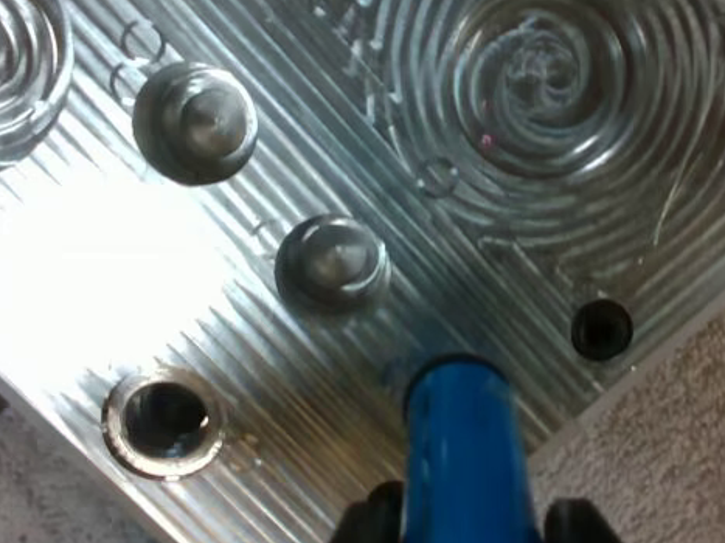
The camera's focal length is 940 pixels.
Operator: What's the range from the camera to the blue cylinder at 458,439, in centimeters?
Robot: 11.7 cm
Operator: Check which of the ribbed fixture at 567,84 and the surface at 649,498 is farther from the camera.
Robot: the surface at 649,498
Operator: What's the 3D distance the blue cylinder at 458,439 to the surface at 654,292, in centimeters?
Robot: 5.5 cm
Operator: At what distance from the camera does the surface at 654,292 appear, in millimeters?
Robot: 154 mm
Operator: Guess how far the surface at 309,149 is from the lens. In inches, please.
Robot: 5.8 in
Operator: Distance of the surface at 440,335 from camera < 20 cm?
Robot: yes
